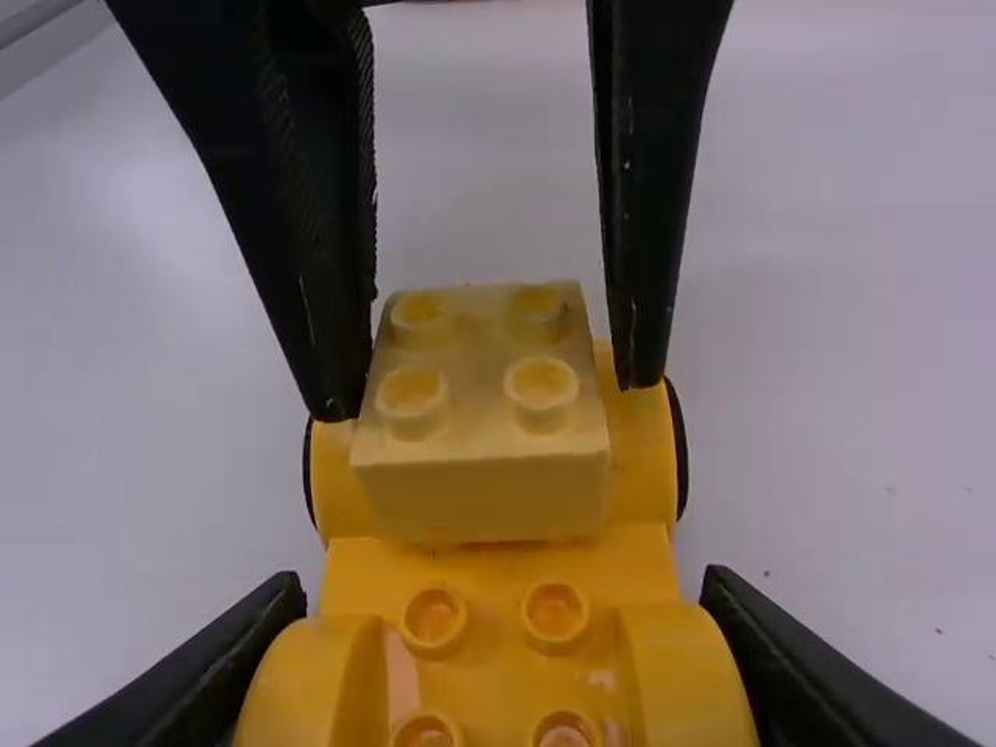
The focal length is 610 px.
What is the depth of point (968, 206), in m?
0.175
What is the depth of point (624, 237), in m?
0.070
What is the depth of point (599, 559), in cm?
9.1
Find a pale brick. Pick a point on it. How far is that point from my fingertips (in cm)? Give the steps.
Where the fingertips would meet: pixel (504, 604), depth ≈ 9.5 cm
Pale brick: pixel (480, 481), depth ≈ 7.9 cm
Forward = object depth - fingertip depth = 7.9 - 9.5 = -1.6 cm
Right of the fingertips ≈ -0.3 cm
Down from the fingertips ≈ -2.2 cm
Distance = √(forward² + right² + down²) = √((-1.6)² + (-0.3)² + (-2.2)²) = 2.7 cm
